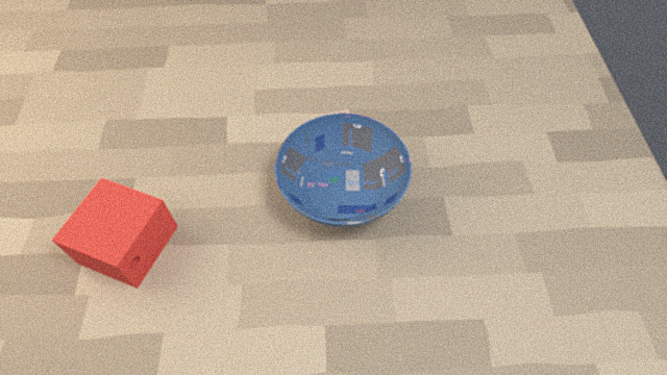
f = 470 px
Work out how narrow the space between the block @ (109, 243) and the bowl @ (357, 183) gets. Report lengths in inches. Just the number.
3.7
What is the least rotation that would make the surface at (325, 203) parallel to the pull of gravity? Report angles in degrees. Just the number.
90
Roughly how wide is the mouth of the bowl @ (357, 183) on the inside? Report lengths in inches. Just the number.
4.6
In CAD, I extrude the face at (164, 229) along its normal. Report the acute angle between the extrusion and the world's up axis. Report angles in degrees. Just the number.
90
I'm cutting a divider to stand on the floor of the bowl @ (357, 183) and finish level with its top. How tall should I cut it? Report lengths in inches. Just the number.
1.6
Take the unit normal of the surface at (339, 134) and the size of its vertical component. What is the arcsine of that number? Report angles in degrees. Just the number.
35
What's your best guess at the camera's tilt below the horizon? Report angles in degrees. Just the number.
57
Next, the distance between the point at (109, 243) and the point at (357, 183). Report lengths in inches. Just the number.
8.6
